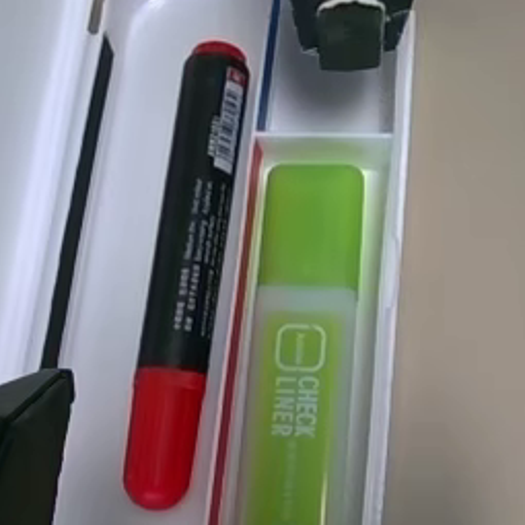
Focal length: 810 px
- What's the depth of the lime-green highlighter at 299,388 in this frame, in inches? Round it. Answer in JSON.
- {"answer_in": 8}
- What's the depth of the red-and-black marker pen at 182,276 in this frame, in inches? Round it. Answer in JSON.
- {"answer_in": 8}
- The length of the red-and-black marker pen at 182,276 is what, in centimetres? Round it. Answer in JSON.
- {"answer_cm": 13}
